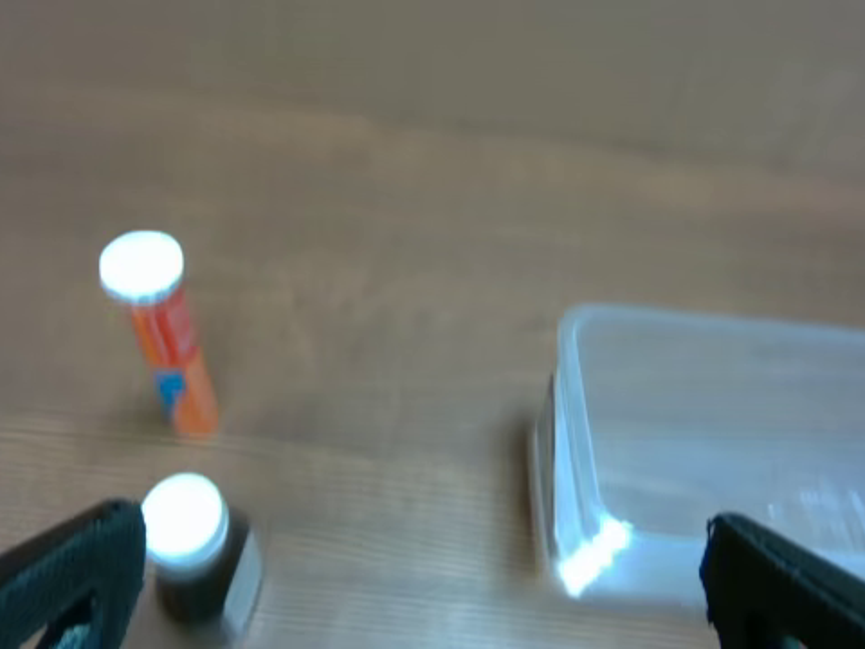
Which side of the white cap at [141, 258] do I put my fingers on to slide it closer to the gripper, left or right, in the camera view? left
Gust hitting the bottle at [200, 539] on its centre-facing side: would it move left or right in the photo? left
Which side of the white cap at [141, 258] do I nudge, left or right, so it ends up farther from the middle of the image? right
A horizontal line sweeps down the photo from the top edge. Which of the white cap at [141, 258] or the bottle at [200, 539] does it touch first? the white cap
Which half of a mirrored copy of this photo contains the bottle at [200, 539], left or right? right
